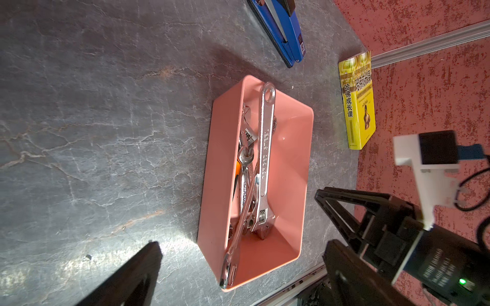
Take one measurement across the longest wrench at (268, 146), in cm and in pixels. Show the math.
True span ≈ 23.6 cm
Edges: (259, 236), (274, 87)
Apparent span = √((274 - 259)² + (236 - 87)²) = 150 px
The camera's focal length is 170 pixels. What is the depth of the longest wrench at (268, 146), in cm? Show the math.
Distance from the camera = focal length × true span / apparent span = 170 × 23.6 / 150 = 26.7 cm
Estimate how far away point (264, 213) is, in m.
0.295
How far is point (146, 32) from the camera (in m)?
0.208
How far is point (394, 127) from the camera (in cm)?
65.4
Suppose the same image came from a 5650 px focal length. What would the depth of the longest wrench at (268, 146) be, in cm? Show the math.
Distance from the camera = focal length × true span / apparent span = 5650 × 23.6 / 150 = 888.9 cm
